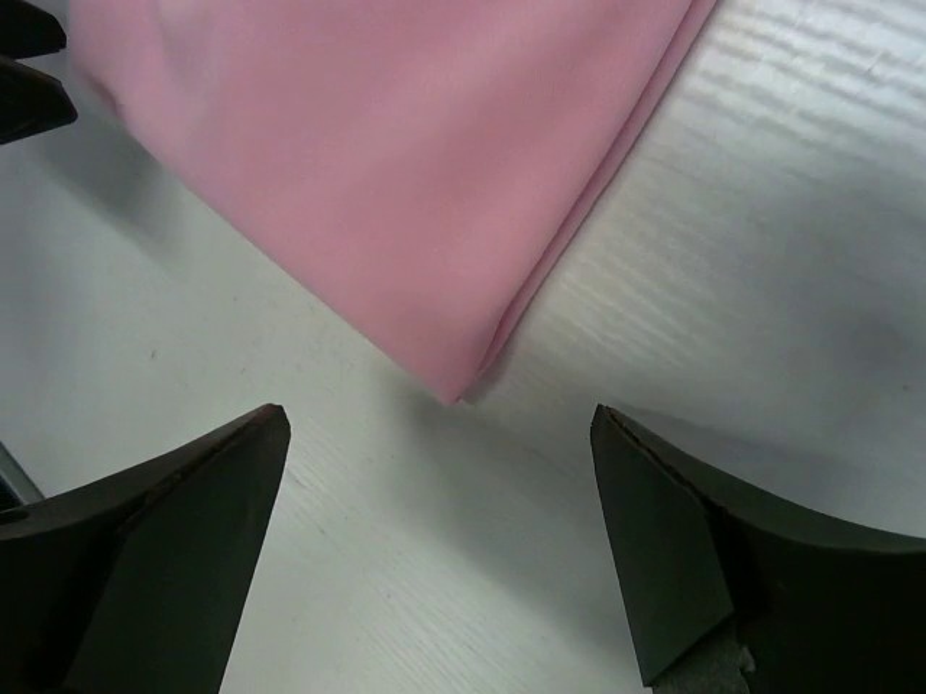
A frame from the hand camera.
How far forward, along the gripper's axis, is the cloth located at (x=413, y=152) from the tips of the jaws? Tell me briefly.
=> About 6.6 cm, forward only.
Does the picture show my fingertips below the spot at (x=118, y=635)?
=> No.
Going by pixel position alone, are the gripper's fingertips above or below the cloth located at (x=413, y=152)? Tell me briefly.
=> In the photo, the gripper's fingertips are below the cloth located at (x=413, y=152).
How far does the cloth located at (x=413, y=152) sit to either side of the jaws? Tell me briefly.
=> About 0.9 cm to the left.
